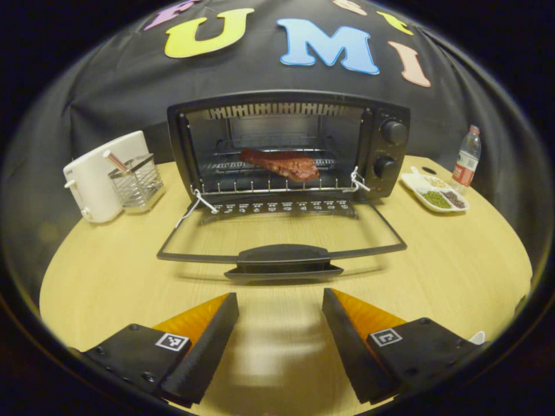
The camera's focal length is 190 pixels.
<question>Okay, the spot at (180, 141) versus the spot at (232, 322): which one's closer to the camera?</question>
<answer>The spot at (232, 322).</answer>
<question>Is the spot at (420, 154) or is the spot at (192, 108) the farther one from the camera?</question>
<answer>The spot at (420, 154).</answer>
<question>The spot at (424, 152) — depth? A rough figure will do.</question>
<answer>0.59 metres.</answer>
